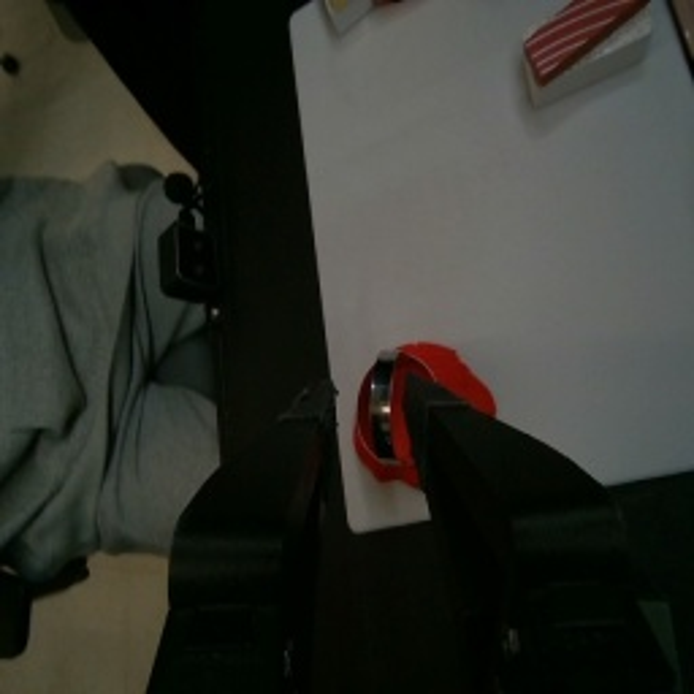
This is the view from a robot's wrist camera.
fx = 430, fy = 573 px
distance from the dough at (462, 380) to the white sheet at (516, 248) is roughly 3 in
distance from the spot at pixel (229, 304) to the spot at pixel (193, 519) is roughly 13 in
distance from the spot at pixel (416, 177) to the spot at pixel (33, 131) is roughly 82 in
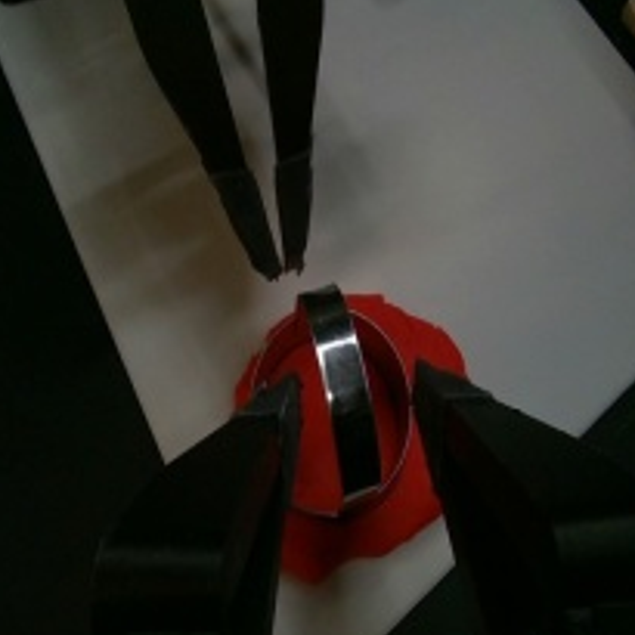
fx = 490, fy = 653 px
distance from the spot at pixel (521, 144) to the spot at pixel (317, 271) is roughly 4 in
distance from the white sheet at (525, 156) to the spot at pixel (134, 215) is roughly 7 in
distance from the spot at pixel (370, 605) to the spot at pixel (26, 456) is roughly 6 in
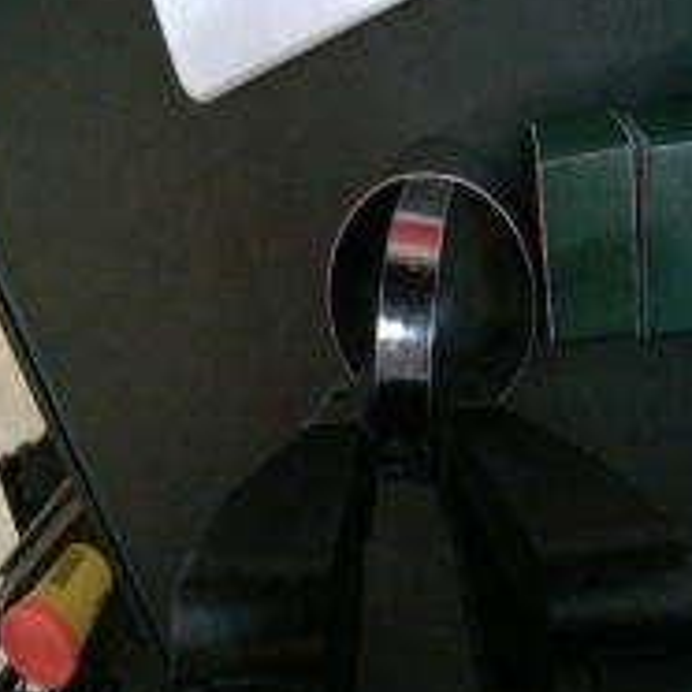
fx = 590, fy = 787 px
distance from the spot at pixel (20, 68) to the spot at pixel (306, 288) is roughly 4 in
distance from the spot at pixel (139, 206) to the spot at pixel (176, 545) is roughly 4 in
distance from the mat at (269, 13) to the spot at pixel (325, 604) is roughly 5 in
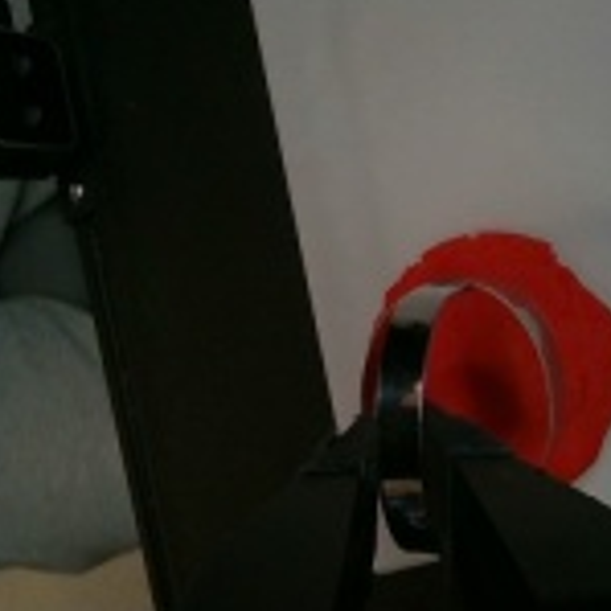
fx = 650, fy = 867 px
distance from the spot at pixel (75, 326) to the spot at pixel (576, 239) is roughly 18 in
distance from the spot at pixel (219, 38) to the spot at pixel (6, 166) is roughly 4 in
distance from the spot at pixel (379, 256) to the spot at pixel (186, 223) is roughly 4 in
